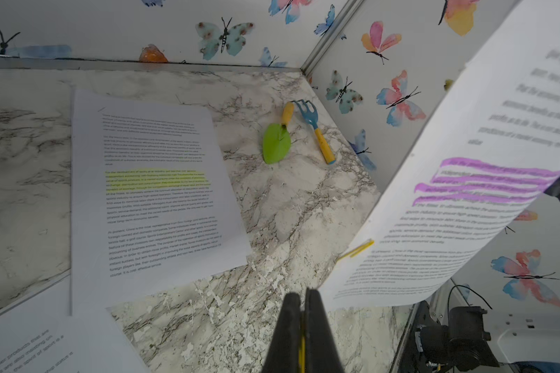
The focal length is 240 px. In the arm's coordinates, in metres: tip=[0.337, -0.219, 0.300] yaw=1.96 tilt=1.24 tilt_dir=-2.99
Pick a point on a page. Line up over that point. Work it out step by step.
Page: pixel (159, 233)
Where the gripper would land: (157, 351)
Error right in the image ≈ -0.042 m
Error up in the image ≈ 0.125 m
Image right, in the arm's axes = (cos(yaw), sin(yaw)) = (cos(1.96), sin(1.96)) = (-0.379, 0.925)
Image up, in the arm's axes = (-sin(yaw), cos(yaw)) = (-0.925, -0.379)
Move = error right × image right + error up × image up = -0.042 × (-0.379, 0.925) + 0.125 × (-0.925, -0.379) = (-0.100, -0.086) m
Target = tip + move = (0.337, -0.219) + (-0.100, -0.086) = (0.237, -0.305) m
Length of the move = √((-0.100)² + (-0.086)²) = 0.132 m
Already lined up (within 0.02 m)? 0.132 ≥ 0.02, so no
